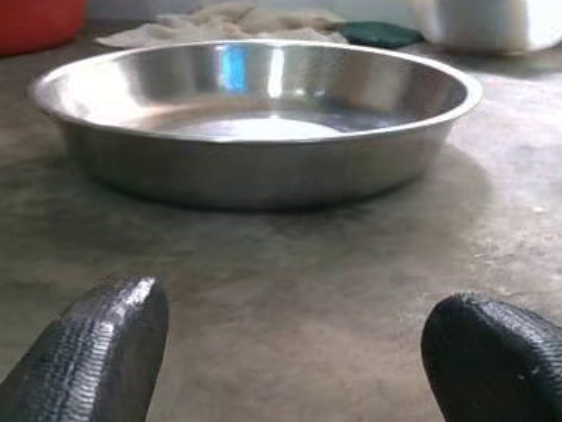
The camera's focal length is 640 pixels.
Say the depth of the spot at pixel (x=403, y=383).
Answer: about 0.145 m
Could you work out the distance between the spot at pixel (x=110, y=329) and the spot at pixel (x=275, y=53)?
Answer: about 0.293 m
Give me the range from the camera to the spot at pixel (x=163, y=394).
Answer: about 0.140 m
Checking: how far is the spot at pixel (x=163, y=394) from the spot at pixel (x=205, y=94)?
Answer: about 0.230 m
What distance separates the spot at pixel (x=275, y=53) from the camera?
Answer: about 0.352 m
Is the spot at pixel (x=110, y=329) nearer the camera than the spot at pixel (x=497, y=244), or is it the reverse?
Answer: the spot at pixel (x=110, y=329)
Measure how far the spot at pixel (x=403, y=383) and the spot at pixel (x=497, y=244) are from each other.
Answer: about 0.085 m
